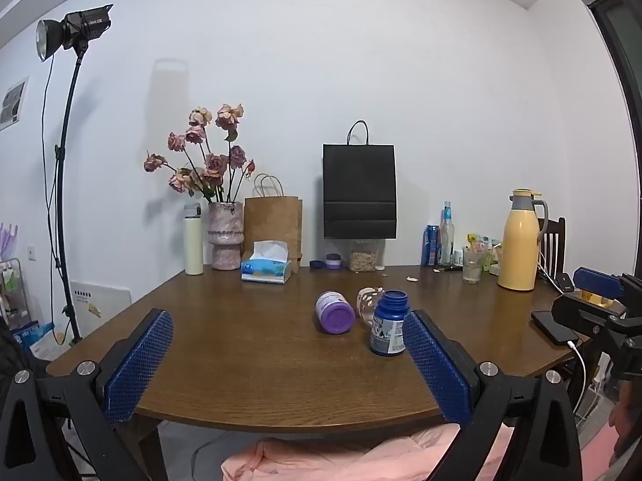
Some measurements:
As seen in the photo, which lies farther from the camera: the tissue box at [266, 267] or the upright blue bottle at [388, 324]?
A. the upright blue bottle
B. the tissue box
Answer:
B. the tissue box
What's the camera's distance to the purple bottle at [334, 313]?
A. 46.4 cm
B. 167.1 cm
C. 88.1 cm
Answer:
A. 46.4 cm
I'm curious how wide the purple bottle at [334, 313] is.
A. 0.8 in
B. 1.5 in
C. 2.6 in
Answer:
C. 2.6 in
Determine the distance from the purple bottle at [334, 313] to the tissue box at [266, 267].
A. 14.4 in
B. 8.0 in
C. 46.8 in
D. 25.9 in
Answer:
A. 14.4 in
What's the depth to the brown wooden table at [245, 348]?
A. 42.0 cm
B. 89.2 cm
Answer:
A. 42.0 cm
